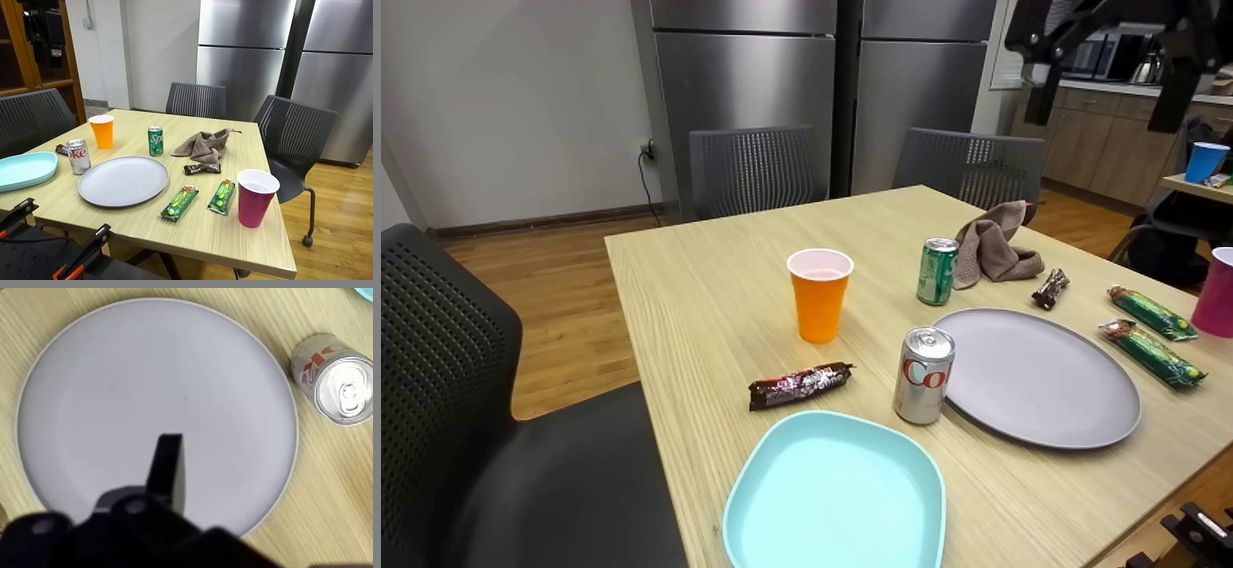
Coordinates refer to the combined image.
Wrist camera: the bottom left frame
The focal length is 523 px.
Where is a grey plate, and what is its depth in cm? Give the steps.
Position in the image: (158, 391)
Edge pixels: (19, 399), (298, 426)
Size in the image = √((298 − 19)² + (426 − 399)²) = 280 px
Real size ≈ 26.0 cm
Depth = focal length × real size ÷ size in the image = 523 × 26.0 ÷ 280 = 48.6 cm
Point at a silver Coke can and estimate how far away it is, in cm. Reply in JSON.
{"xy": [337, 380], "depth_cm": 39.5}
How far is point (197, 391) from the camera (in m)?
0.49
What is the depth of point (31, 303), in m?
0.47
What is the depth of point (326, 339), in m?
0.46
